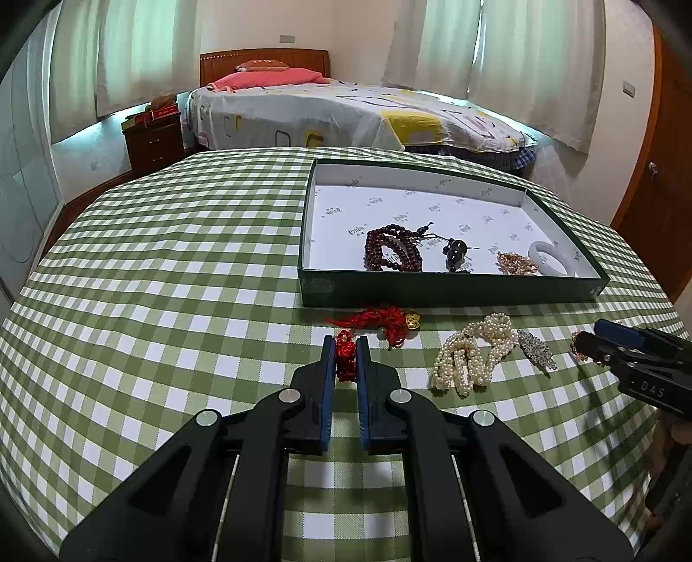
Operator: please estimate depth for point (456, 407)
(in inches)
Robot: 5.4 inches
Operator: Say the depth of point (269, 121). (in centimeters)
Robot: 79.4 centimeters
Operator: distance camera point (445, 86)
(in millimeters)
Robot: 1448 millimeters
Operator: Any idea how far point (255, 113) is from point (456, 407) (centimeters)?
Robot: 109.9 centimeters
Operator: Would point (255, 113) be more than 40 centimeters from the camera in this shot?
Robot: yes
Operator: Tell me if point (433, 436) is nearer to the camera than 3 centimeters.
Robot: no
